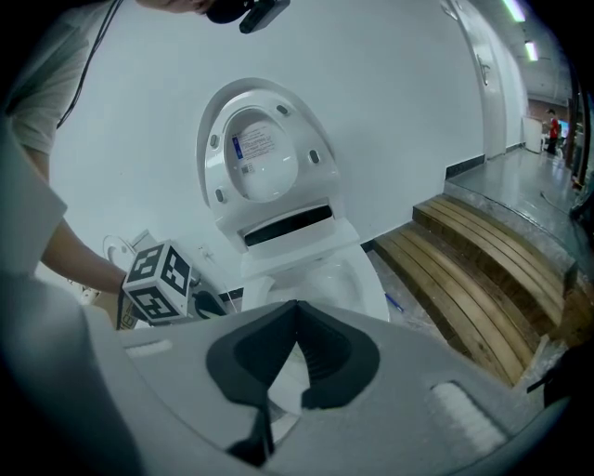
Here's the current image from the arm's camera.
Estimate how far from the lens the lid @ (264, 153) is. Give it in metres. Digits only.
0.42
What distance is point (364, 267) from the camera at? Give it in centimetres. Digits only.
35
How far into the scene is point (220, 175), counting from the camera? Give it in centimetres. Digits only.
37
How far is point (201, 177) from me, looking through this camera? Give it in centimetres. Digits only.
37
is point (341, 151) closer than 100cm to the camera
Yes.
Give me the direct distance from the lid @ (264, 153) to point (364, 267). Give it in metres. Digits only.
0.46
